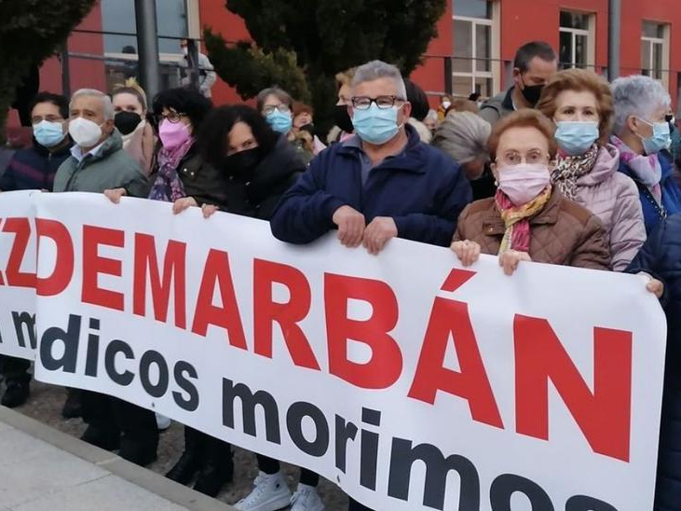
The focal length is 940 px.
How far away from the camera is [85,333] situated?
14.7ft

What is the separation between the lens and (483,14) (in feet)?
59.8

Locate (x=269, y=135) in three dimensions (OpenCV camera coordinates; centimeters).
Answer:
(-29, -50, 397)

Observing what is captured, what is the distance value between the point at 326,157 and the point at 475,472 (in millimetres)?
1281

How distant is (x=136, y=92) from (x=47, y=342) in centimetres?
189

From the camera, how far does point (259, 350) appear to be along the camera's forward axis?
143 inches

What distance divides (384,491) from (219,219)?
4.37ft

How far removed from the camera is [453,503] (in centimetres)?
290

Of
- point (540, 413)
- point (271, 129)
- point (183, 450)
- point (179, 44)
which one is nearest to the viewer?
point (540, 413)

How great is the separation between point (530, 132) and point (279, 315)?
1.20 metres

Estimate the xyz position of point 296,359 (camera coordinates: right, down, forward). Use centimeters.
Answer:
(-16, 38, 346)

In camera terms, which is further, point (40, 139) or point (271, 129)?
point (40, 139)

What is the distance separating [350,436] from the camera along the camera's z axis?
3.23 m

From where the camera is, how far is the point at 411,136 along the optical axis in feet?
11.1

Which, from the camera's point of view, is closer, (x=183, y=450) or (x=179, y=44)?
(x=183, y=450)

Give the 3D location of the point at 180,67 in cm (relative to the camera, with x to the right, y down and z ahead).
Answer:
(-187, -220, 1121)

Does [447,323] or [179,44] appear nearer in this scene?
[447,323]

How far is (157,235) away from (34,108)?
4.84 feet

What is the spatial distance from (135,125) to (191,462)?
7.63 feet

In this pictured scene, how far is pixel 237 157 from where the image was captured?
3.91 m

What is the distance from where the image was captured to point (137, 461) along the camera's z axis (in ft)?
14.8

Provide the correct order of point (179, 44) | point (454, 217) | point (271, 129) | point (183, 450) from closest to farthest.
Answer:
point (454, 217) < point (271, 129) < point (183, 450) < point (179, 44)

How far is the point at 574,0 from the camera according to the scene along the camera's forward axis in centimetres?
1985
